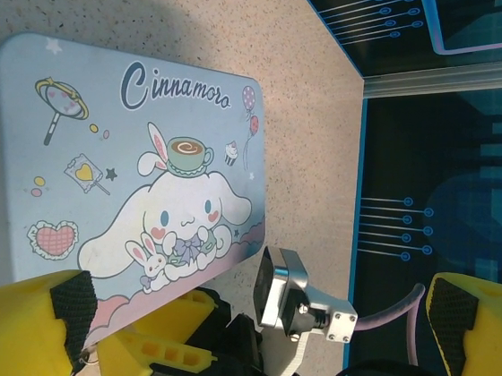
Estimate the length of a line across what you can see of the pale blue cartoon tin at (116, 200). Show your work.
Real size ≈ 12.7 cm
Opposite edges: (116, 51), (116, 329)
Size in the image = 329 - 51 = 278 px
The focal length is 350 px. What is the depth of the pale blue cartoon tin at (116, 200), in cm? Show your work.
Distance from the camera = focal length · real size / size in the image = 350 · 12.7 / 278 = 16.0 cm
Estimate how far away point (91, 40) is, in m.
0.227
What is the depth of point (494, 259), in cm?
62.2
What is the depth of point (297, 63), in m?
0.481
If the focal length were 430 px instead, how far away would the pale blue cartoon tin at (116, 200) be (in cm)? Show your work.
Distance from the camera = focal length · real size / size in the image = 430 · 12.7 / 278 = 19.6 cm
